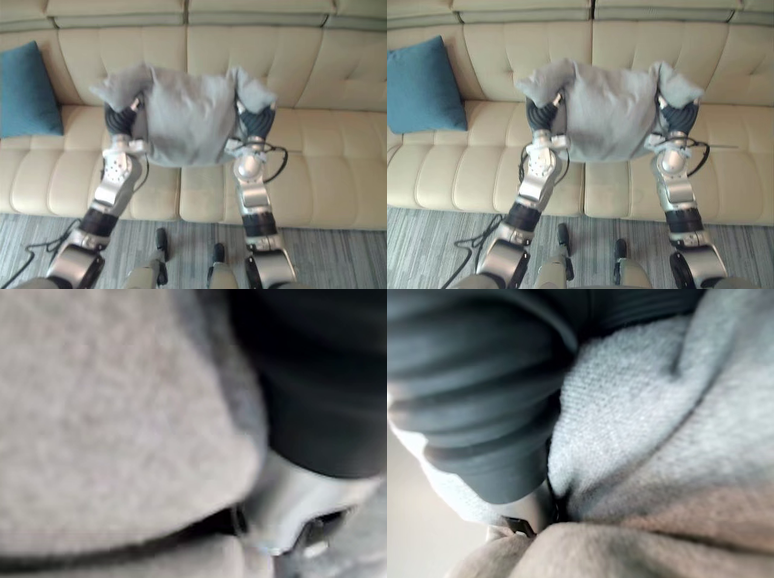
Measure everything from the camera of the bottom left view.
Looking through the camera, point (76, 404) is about 65 millimeters away.
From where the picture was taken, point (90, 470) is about 70 millimeters away.
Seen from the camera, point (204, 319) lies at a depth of 69 millimeters.
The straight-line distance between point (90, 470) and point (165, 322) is 27 millimeters.
